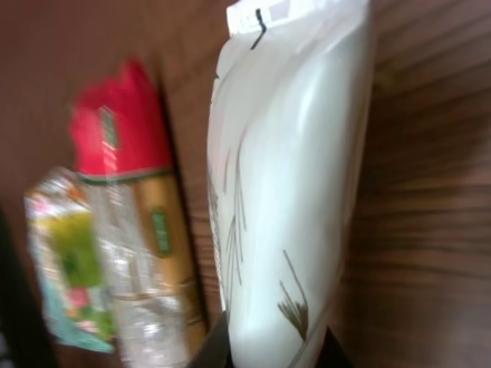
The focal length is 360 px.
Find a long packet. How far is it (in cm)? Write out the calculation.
Position in the image: (125, 165)
Edges: (97, 241), (183, 221)
Size in the image = √((183 - 97)² + (241 - 221)²) = 88 px
Actual size ≈ 5.9 cm
Distance from the camera = focal length · actual size / size in the image = 360 · 5.9 / 88 = 24.1 cm
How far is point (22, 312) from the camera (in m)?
0.476
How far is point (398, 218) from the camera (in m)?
0.163
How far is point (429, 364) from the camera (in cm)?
17.0
